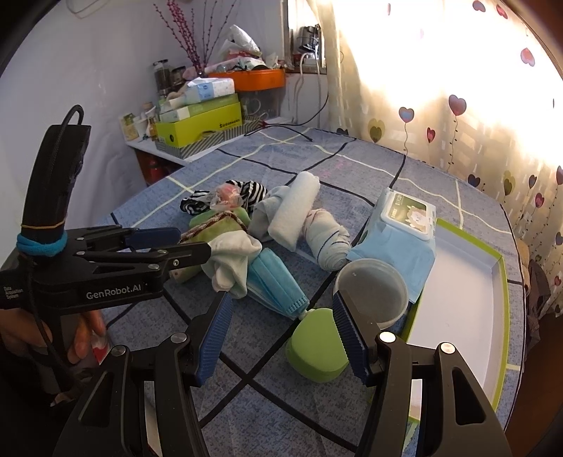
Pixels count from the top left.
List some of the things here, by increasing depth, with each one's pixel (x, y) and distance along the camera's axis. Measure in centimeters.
green plastic container: [315, 349]; 13.9 cm
clear plastic bowl: [378, 290]; 17.3 cm
blue wet wipes pack: [413, 257]; 19.5 cm
tissue pack: [398, 232]; 20.3 cm
rolled white cloth: [232, 252]; 21.0 cm
blue face mask: [270, 282]; 21.6 cm
rolled white cloth: [328, 241]; 23.7 cm
rolled white cloth: [285, 227]; 25.1 cm
rolled white cloth: [264, 211]; 27.1 cm
black white striped cloth: [251, 193]; 31.7 cm
tissue pack: [197, 90]; 49.0 cm
yellow green box: [179, 134]; 53.2 cm
orange plastic basket: [246, 81]; 58.3 cm

